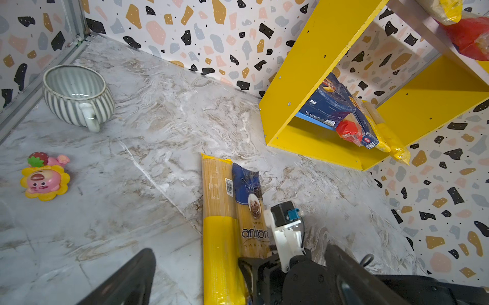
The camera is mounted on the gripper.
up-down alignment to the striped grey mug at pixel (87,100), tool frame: 4.2 cm up
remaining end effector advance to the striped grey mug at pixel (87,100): 26.1 cm
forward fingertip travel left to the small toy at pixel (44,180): 16.1 cm
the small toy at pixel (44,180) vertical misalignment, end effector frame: 5.2 cm down
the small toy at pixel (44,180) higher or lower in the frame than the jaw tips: higher
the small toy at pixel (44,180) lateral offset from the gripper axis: 29.3 cm left
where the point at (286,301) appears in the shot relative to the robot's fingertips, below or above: below
